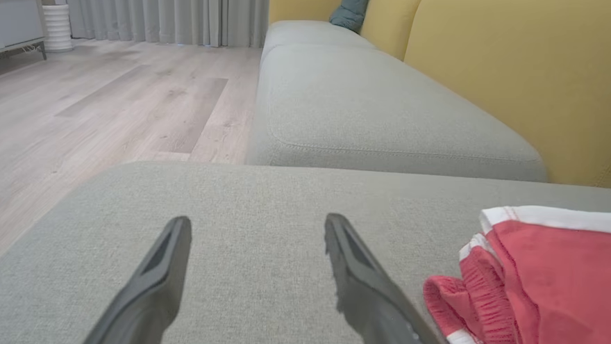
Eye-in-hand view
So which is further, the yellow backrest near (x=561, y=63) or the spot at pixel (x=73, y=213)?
The yellow backrest near (x=561, y=63)
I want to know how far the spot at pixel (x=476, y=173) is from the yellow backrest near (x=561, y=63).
Roughly 31.4 cm
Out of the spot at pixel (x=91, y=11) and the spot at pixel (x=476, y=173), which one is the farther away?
The spot at pixel (x=91, y=11)
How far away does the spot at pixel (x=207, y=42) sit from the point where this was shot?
Roughly 356.7 cm
